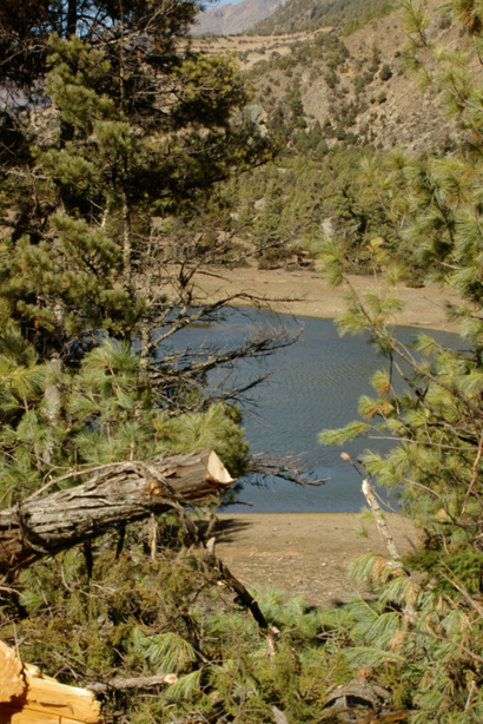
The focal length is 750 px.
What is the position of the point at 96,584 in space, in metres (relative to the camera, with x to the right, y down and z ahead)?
(-0.84, 1.28, 4.25)

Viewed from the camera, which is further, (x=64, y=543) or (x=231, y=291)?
(x=231, y=291)

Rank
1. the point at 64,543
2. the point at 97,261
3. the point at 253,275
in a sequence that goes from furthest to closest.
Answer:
1. the point at 253,275
2. the point at 97,261
3. the point at 64,543

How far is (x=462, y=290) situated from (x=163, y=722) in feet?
10.1

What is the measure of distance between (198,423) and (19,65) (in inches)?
230

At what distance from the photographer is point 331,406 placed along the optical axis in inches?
706

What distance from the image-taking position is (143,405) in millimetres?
4749

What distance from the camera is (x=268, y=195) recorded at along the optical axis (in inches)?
1390

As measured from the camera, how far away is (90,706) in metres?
3.27

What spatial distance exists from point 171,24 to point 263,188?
31770 millimetres

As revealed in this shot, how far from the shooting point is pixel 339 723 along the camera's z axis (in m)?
3.30

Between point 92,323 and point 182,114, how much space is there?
285 cm

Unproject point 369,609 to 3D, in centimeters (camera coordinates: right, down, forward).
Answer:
(72, 140, 422)

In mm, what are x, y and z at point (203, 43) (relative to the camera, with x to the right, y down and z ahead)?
(-513, -4259, 10031)

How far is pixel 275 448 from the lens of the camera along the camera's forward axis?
14.8m

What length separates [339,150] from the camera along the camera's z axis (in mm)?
65256

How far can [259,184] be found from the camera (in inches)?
1567

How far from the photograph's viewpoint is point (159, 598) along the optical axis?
4.10 m

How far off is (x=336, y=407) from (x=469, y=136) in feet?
41.1

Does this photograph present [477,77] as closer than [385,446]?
Yes

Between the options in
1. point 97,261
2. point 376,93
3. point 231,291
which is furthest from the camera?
point 376,93

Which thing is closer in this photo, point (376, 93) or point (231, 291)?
point (231, 291)

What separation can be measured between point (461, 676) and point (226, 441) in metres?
4.36
